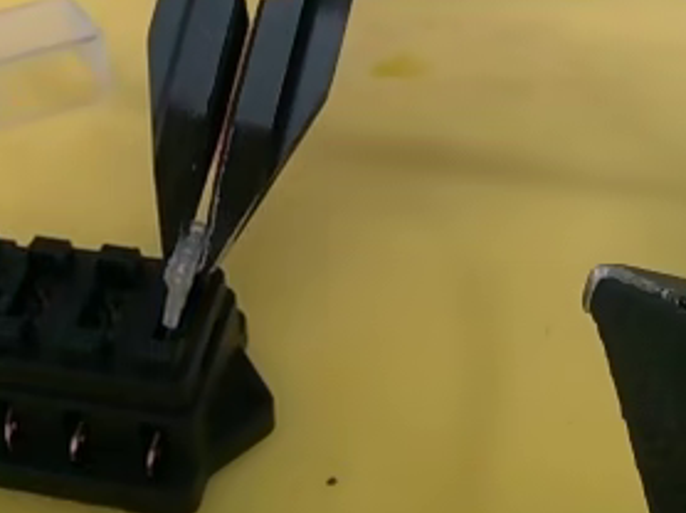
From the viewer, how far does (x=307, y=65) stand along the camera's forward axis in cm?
17.4

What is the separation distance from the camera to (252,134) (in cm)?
17.2

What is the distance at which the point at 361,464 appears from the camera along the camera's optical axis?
0.633ft

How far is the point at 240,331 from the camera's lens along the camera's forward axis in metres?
0.20

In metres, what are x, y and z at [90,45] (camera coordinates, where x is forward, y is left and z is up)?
(0.300, 0.082, 0.068)

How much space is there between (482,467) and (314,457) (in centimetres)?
3.2

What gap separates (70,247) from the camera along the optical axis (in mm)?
188

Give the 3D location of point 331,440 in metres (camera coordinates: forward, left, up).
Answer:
(0.197, 0.003, -0.037)

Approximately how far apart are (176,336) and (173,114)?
0.04 m

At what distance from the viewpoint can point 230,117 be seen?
0.17 m

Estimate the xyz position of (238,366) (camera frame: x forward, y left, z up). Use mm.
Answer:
(197, 22, -22)

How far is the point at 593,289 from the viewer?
0.357 feet

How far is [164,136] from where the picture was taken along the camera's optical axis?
175mm

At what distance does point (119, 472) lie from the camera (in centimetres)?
17.6

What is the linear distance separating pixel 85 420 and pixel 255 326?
0.180 ft
